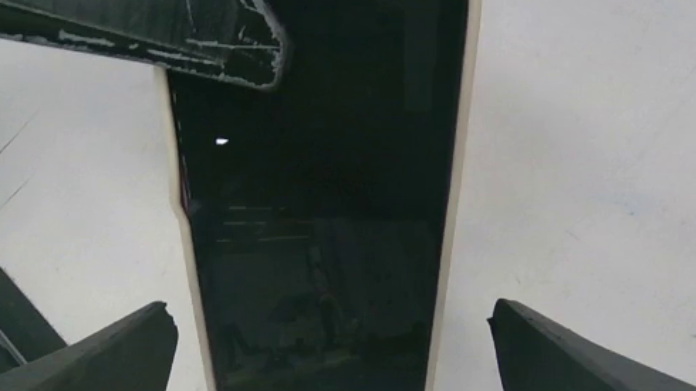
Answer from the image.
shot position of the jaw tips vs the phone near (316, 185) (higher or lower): lower
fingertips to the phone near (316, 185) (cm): 3
